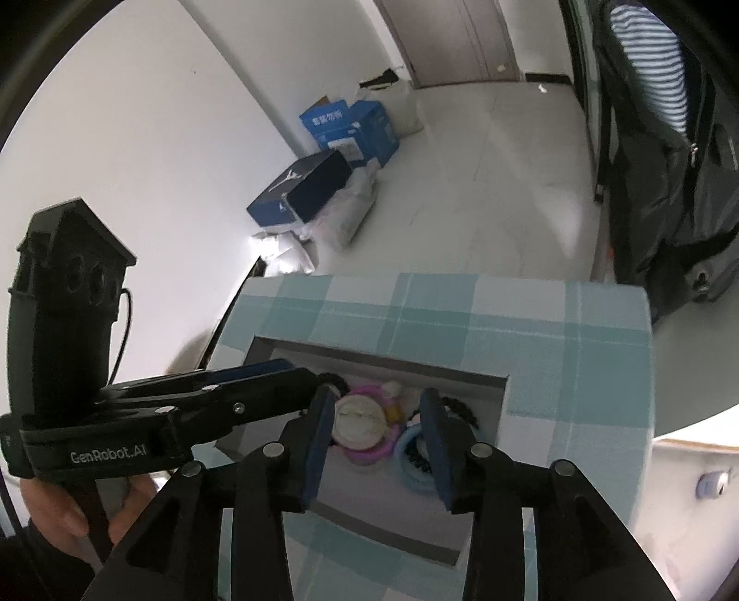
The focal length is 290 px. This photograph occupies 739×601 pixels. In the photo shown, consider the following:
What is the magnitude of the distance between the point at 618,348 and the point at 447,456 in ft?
0.550

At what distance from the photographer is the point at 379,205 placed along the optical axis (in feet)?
3.395

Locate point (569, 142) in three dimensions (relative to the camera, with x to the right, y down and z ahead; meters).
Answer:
(0.832, -0.774, 0.842)

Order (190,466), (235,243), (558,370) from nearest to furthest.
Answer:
(190,466) < (558,370) < (235,243)

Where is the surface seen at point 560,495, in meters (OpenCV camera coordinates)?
(0.049, 0.046, 0.053)

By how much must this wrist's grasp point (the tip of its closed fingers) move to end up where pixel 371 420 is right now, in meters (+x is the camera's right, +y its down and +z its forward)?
(-0.006, 0.033, 0.061)

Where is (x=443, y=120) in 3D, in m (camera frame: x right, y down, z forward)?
(0.360, -1.093, 1.253)

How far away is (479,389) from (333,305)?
0.165 metres

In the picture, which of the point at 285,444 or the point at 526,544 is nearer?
the point at 285,444

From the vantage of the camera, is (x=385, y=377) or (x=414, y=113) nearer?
(x=385, y=377)

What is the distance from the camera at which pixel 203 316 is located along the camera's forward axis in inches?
35.71

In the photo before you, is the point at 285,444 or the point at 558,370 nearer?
the point at 285,444

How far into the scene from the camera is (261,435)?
205mm

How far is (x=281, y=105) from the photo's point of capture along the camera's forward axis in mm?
949

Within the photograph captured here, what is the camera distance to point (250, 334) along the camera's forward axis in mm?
303

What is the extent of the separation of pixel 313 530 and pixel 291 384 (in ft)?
0.488

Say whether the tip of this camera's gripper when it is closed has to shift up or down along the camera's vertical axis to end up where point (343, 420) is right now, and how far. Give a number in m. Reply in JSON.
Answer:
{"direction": "down", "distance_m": 0.033}

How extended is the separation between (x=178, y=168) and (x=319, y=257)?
0.633m

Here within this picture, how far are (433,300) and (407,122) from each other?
4.519 feet

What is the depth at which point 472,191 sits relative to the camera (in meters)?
0.897

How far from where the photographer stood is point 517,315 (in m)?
0.195

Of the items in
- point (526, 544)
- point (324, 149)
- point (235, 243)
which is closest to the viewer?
point (526, 544)

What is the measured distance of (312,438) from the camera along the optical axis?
8.3cm

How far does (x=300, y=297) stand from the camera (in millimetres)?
296

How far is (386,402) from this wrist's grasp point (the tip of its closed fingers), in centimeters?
6.7

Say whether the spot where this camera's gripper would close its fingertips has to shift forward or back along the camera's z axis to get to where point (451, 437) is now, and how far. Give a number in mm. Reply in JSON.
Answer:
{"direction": "back", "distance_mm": 45}
